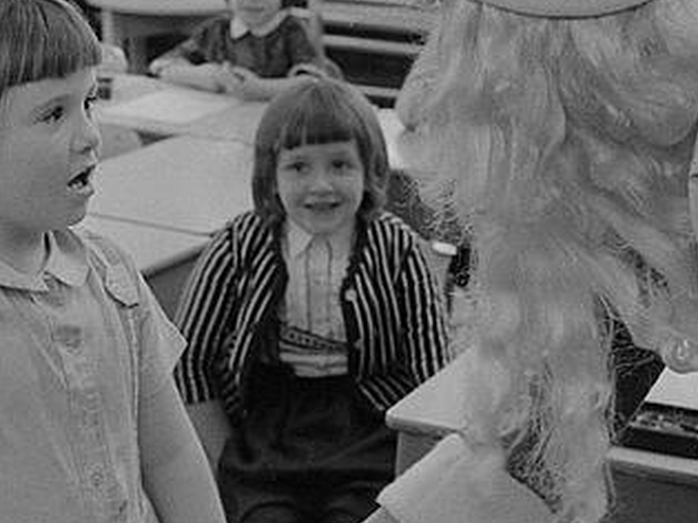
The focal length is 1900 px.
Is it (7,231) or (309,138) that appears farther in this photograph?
(309,138)

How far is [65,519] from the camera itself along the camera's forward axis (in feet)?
6.06

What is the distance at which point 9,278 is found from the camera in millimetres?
1820

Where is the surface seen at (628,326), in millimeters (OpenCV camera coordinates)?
(229, 54, 1584)

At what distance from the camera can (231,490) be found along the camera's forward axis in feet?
10.1

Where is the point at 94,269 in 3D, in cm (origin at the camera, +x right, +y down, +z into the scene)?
(-26, 1, 194)

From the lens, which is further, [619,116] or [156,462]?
[156,462]

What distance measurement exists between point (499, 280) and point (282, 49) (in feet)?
11.5

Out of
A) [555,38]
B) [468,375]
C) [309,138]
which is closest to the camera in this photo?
[555,38]

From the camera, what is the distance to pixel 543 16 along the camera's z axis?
1.43m

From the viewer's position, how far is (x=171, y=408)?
1983mm

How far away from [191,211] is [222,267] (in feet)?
2.79

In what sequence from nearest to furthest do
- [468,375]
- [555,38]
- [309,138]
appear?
1. [555,38]
2. [468,375]
3. [309,138]

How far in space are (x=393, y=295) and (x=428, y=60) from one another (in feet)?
5.36

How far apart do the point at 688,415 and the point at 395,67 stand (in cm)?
443

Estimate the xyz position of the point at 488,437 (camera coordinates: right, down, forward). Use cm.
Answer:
(13, 16, 174)

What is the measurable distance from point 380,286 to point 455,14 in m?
1.65

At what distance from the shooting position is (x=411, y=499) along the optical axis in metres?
1.77

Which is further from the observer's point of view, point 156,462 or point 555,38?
point 156,462

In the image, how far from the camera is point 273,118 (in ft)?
10.2

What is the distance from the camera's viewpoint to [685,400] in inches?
113

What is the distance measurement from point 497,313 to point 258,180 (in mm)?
1558

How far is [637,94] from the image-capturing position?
1427 millimetres
